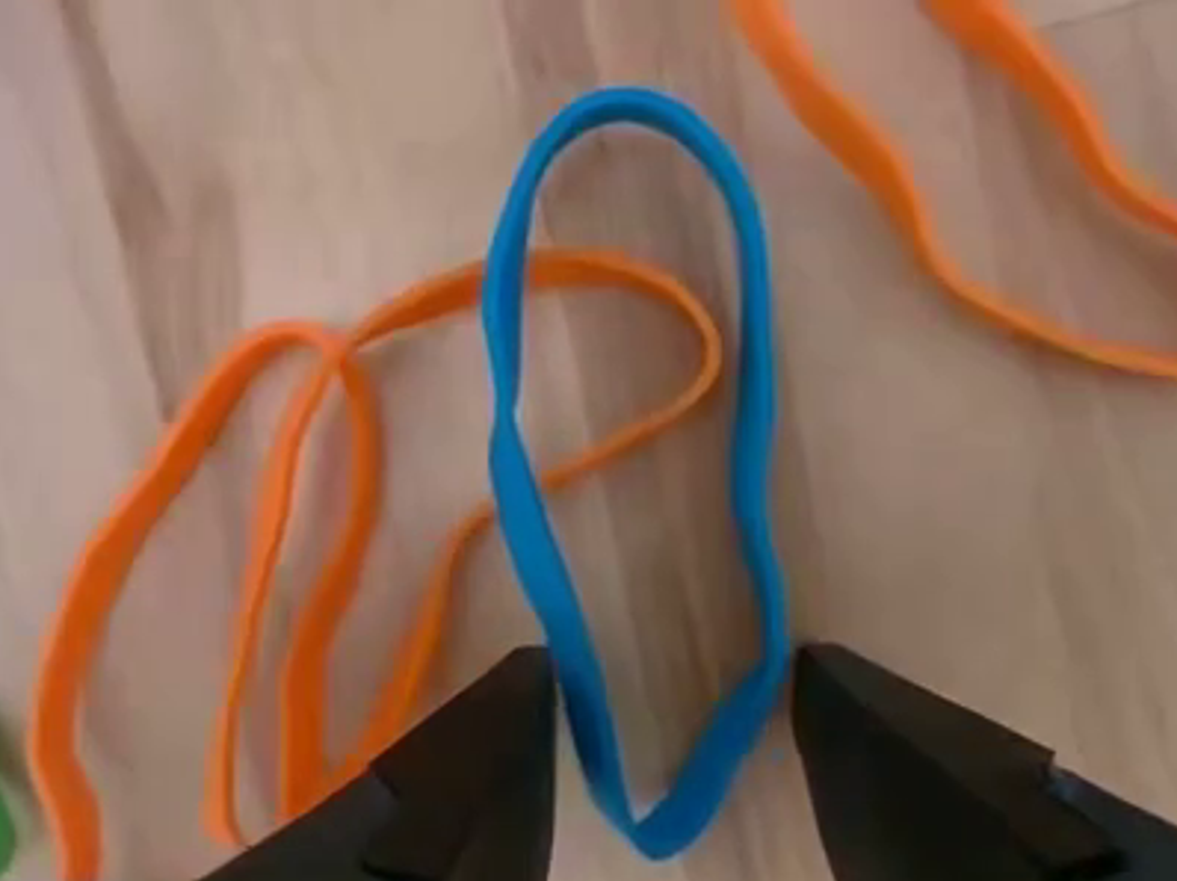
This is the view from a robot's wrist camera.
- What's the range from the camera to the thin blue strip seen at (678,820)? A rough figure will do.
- 11 cm.
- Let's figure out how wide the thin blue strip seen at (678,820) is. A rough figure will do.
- 3 cm, roughly.
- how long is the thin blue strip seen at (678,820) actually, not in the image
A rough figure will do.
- It measures roughly 8 cm.
